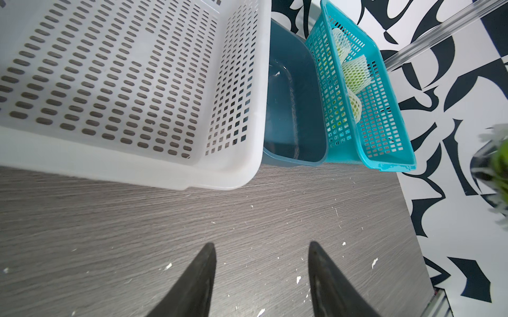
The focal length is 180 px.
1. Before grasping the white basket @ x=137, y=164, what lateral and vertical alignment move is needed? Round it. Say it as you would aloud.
eight centimetres left, three centimetres up
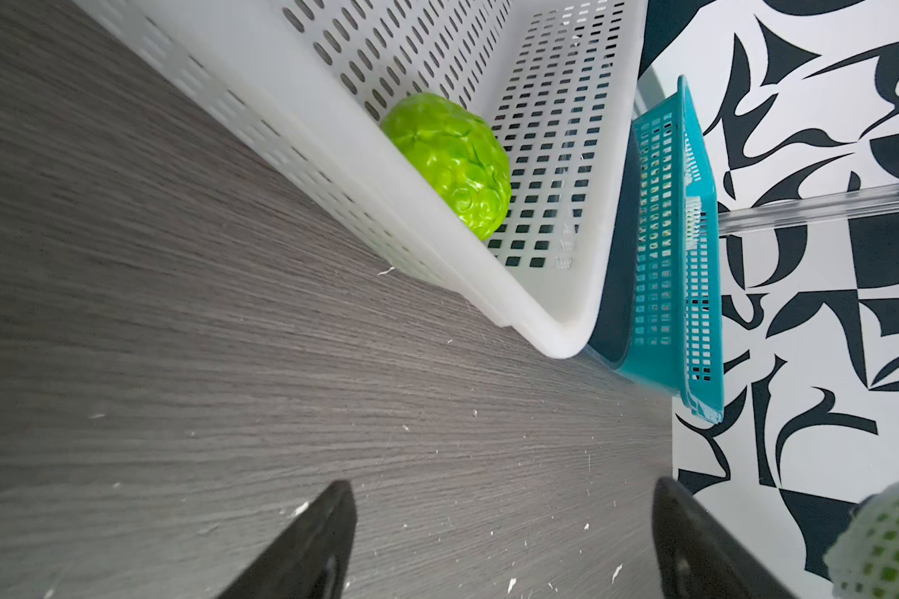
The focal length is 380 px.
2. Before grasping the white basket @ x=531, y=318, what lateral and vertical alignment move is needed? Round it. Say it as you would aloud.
one centimetre right, two centimetres up
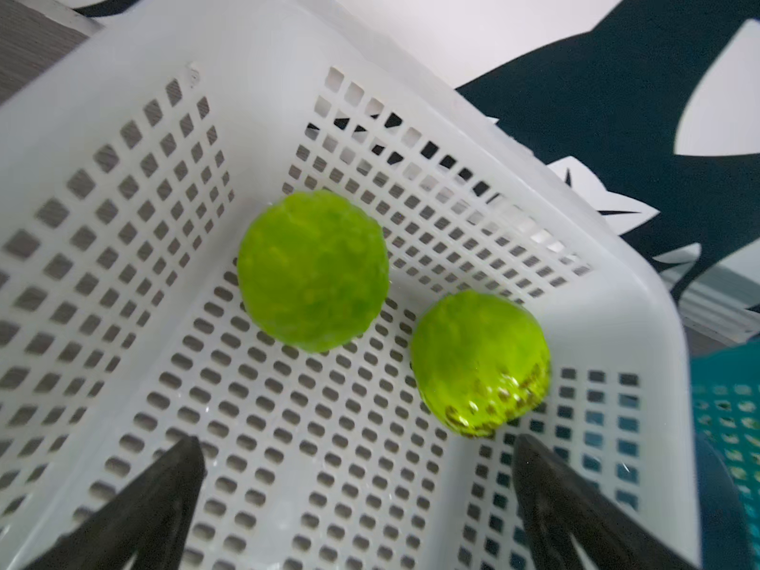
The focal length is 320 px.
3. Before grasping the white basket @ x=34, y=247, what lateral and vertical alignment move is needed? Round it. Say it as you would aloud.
nine centimetres left, five centimetres up
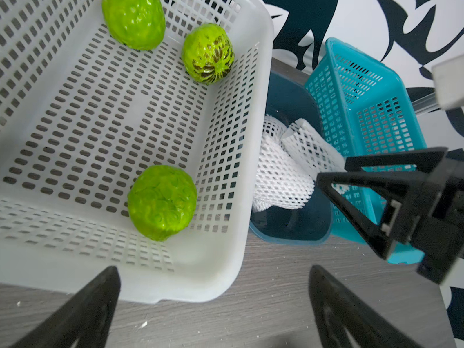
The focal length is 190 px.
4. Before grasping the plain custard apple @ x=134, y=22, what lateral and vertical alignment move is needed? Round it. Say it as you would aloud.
nine centimetres left, thirteen centimetres up
